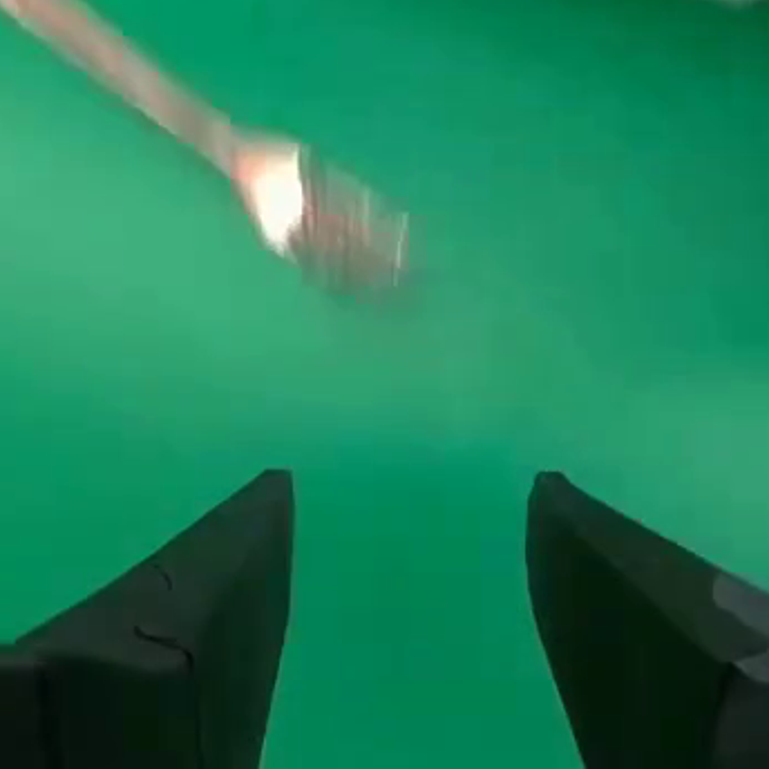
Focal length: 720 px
What advance is still needed to bring the fingertips level with the fork at (191, 119)? Roughly is fine.
Answer:
roughly 17 centimetres
Should the end effector go left or right so it's aligned with the fork at (191, 119)?
Answer:
left
